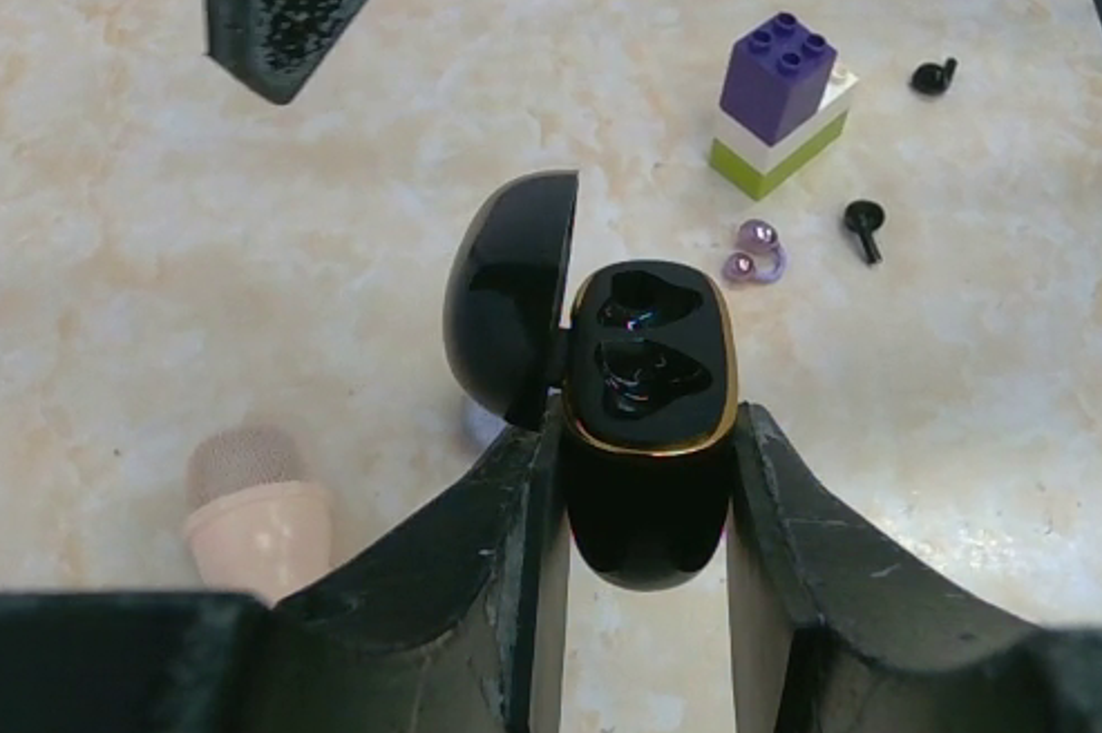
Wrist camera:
Looking at the picture, what's the actual width of the block at x=772, y=81 in m? Answer: about 0.046 metres
the depth at the block at x=772, y=81 in m? Answer: about 0.396 metres
